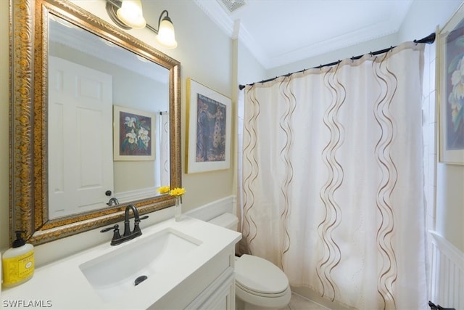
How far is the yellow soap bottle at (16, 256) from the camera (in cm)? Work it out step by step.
Edges: (17, 230), (16, 285)
Actual span ≈ 17.7 cm
Span in pixels = √((17 - 16)² + (285 - 230)²) = 55 px
Focal length ≈ 160 px
Depth = focal length × actual span / span in pixels = 160 × 17.7 / 55 = 51.5 cm
